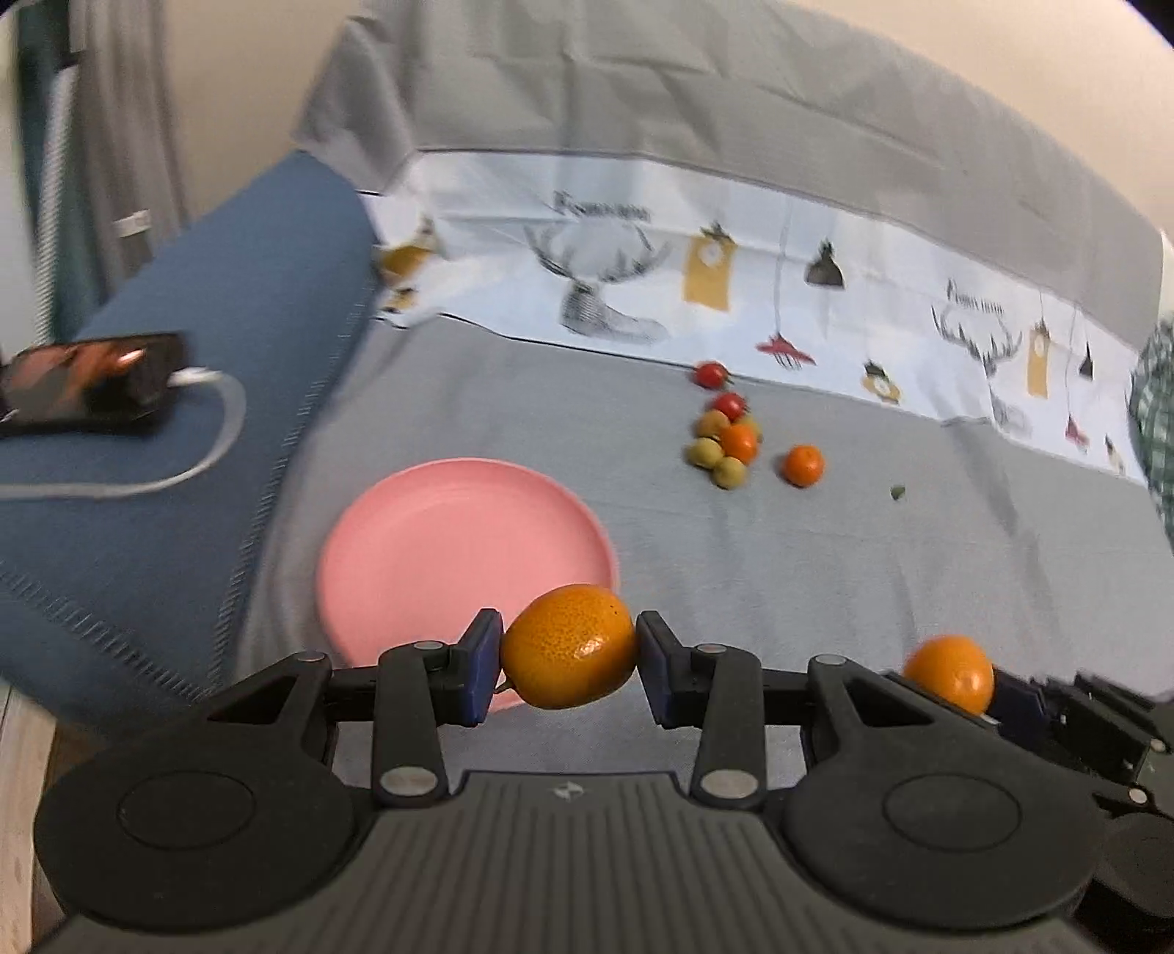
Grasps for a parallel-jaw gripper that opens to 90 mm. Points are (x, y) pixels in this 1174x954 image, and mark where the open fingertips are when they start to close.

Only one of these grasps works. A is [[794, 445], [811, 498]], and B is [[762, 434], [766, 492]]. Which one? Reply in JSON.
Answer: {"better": "A", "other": "misses"}

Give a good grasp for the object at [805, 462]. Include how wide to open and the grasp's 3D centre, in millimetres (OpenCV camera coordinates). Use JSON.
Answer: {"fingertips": [[794, 443], [801, 500]], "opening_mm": 76, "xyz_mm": [212, -20, 485]}

